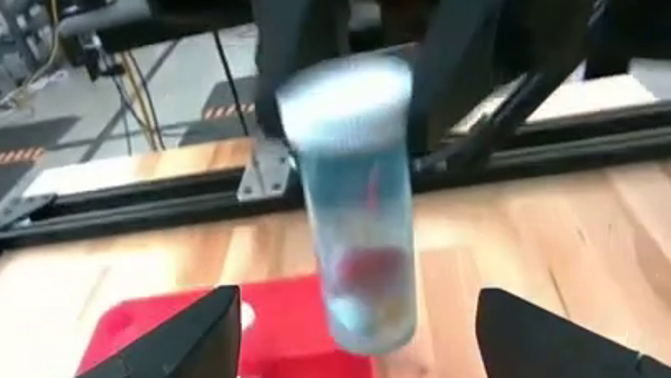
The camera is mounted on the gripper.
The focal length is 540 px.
- how about the spot at pixel (365, 317), is it farther than 30 cm from the camera
A. Yes B. No
- B
- How much distance lies between the spot at pixel (14, 315) and the spot at pixel (618, 201), point to point?
A. 53.4 cm B. 77.9 cm
- A
- How distant is the spot at pixel (355, 272) from the spot at pixel (650, 208)?
A. 40.6 cm B. 75.7 cm C. 21.7 cm
- A
